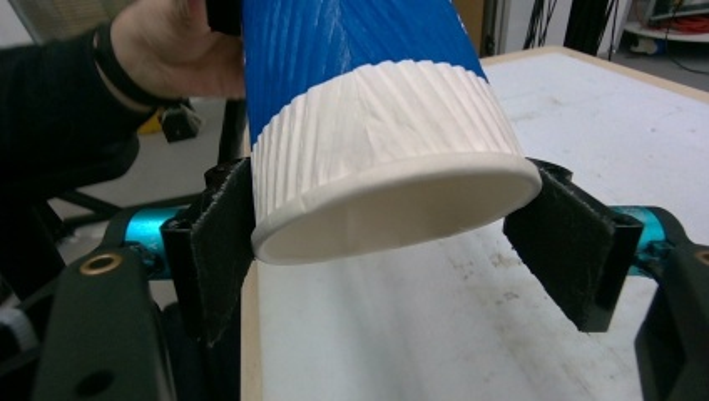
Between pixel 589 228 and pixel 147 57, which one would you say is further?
pixel 147 57

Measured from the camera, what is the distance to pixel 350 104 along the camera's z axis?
7.1 centimetres

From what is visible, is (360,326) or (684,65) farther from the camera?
(684,65)

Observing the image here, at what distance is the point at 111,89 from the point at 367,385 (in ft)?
0.857

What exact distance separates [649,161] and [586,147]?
5.3 centimetres

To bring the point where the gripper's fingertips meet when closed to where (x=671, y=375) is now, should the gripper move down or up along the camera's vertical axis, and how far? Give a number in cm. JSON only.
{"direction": "down", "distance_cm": 2.2}

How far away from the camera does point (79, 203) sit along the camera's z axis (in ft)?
5.102

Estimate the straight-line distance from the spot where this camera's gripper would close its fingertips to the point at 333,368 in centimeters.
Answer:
13.4

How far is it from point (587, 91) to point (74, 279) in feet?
1.854

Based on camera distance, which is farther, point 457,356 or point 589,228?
point 457,356

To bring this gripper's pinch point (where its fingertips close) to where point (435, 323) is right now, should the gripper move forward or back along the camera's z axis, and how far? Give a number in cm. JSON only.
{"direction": "forward", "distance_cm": 11.3}

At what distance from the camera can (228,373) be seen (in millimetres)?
304

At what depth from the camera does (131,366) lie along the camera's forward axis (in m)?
0.048

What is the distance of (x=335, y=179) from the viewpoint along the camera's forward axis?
0.222 feet

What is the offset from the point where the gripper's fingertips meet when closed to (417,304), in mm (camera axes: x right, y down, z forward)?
(33, 60, 125)

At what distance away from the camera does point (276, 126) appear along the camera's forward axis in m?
0.082

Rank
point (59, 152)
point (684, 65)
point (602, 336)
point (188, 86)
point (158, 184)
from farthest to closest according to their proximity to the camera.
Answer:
1. point (684, 65)
2. point (158, 184)
3. point (59, 152)
4. point (188, 86)
5. point (602, 336)

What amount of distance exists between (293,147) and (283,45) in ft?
0.092

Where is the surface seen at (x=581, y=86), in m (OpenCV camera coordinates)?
(0.308, -0.156, 0.488)

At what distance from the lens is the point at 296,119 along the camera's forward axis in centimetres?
7.7

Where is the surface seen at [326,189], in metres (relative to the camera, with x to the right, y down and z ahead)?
(-0.005, -0.002, 0.068)

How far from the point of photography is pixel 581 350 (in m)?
0.200

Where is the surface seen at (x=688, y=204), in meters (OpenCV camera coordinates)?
(0.261, 0.003, 0.281)

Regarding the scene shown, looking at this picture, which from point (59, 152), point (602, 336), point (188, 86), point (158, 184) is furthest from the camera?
point (158, 184)

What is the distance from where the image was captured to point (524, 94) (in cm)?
48.6

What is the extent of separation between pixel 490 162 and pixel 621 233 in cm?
2.9
